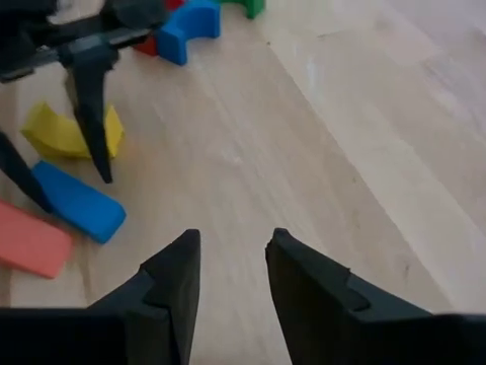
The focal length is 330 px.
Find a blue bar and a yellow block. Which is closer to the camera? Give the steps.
Blue bar: at (79, 203), depth ≈ 20.8 cm
Yellow block: at (63, 132), depth ≈ 24.6 cm
Depths: 20.8 < 24.6
Answer: blue bar
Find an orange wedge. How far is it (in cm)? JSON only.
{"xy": [13, 235], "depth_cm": 18.7}
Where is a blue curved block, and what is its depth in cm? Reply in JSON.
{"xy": [187, 28], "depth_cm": 30.8}
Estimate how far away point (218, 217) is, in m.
0.212
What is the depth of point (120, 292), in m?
0.063
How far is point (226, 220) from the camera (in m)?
0.211
